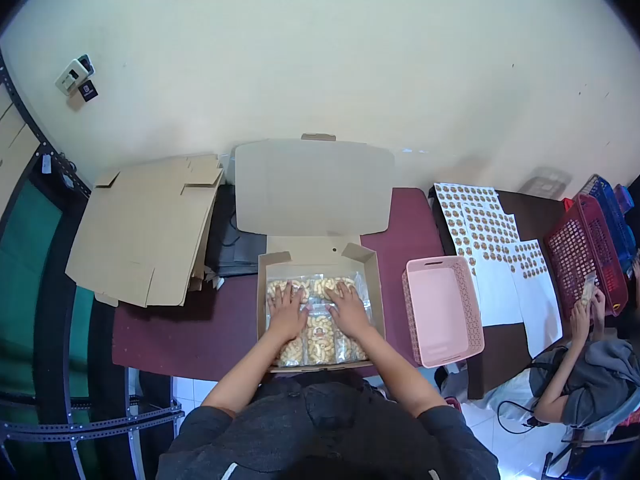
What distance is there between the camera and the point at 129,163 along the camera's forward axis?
61.8 cm

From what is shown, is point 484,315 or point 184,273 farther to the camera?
point 484,315

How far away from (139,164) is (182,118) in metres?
0.21

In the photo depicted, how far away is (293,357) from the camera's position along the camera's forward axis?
1.828ft

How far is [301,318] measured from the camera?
58.0 cm

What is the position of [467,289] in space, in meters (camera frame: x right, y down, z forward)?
(0.483, 0.161, 0.684)

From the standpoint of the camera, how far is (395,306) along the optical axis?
2.409 feet

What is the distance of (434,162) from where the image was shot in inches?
29.66

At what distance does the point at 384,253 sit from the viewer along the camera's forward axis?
80.6 cm

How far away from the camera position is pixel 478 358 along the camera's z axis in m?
0.58

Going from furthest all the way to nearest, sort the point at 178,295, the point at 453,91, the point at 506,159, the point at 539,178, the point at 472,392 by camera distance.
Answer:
the point at 539,178 > the point at 506,159 > the point at 453,91 > the point at 472,392 > the point at 178,295

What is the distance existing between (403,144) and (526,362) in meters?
0.90

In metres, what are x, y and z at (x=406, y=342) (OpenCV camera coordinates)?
(0.269, 0.315, 0.679)

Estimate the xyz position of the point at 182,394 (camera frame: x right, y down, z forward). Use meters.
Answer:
(-0.828, 0.929, 1.090)

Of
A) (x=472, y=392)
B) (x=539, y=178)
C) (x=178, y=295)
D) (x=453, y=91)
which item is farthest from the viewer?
(x=539, y=178)

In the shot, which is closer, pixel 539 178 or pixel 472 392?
pixel 472 392

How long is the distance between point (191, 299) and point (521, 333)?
3.778ft

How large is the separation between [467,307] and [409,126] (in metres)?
0.63

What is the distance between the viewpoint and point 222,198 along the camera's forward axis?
82.9cm

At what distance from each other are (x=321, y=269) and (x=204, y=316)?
1.284 feet

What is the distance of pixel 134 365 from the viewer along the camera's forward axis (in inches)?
21.48

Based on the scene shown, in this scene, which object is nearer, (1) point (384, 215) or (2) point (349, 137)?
(2) point (349, 137)

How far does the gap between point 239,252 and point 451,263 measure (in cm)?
68.9
